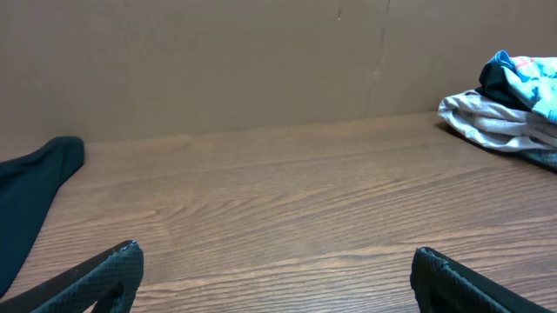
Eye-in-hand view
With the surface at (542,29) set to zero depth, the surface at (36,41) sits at -18.4 centimetres.
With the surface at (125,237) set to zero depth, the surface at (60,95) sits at 17.3 centimetres.
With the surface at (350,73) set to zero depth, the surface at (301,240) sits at -27.1 centimetres.
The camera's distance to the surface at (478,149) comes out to 52.6 centimetres.
